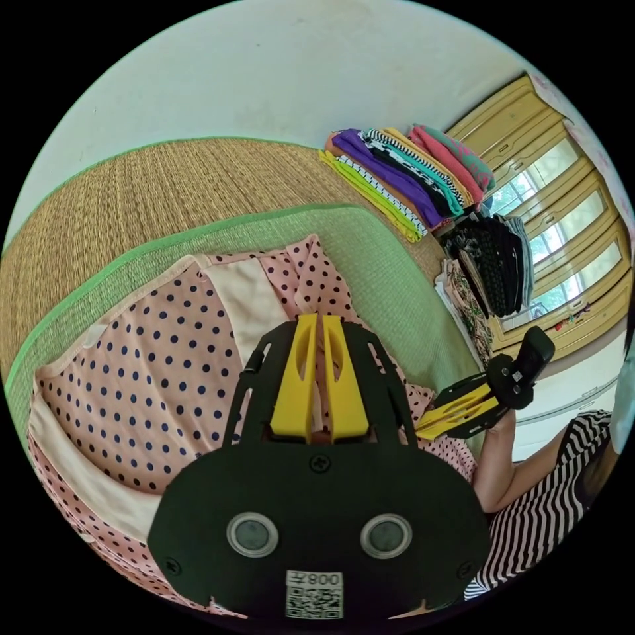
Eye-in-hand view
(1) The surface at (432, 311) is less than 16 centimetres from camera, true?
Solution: No.
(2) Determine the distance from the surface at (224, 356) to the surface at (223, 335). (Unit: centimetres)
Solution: roughly 1.7 centimetres
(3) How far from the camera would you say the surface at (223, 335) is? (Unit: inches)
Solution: Estimated at 5.7 inches.
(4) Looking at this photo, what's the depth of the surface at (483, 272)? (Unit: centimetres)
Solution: Close to 55.2 centimetres.
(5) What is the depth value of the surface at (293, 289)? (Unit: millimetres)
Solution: Close to 182 millimetres.
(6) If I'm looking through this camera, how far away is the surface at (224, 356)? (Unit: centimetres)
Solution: About 13.8 centimetres from the camera.
